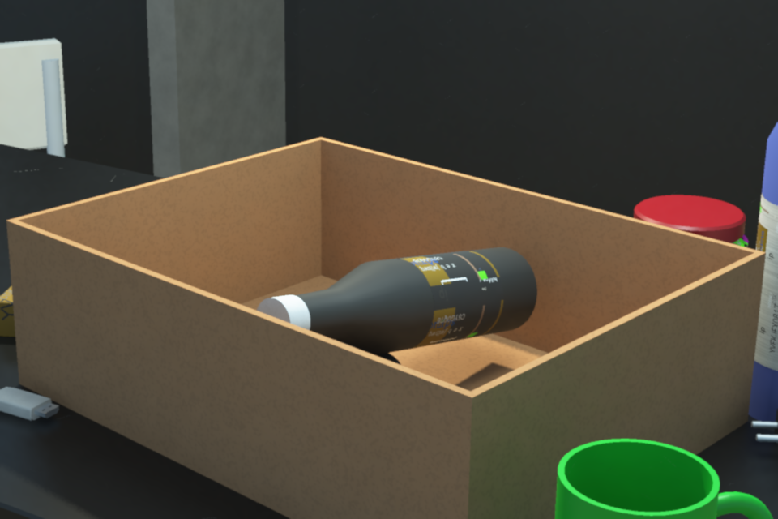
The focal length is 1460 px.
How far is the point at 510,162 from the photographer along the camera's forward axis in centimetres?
396.0

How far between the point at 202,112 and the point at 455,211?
1873 mm

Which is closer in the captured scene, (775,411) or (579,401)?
(579,401)

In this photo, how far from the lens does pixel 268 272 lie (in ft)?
3.854

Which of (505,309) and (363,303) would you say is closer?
(363,303)

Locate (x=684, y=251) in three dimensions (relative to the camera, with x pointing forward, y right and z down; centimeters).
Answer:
(97.6, 19.7, -0.5)

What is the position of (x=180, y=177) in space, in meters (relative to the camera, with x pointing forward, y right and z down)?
(1.080, -0.154, -0.061)

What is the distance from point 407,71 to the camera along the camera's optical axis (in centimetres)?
395.8

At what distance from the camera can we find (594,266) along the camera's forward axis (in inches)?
40.51

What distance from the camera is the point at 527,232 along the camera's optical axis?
3.486 ft

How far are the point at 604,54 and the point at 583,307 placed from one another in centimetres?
283.8

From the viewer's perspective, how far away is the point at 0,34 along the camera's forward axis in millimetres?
4268

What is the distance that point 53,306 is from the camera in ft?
3.172

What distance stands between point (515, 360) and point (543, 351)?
0.028 m

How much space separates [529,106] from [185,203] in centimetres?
287.7

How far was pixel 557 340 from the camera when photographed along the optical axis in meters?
1.068

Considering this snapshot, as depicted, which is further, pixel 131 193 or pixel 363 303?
pixel 131 193
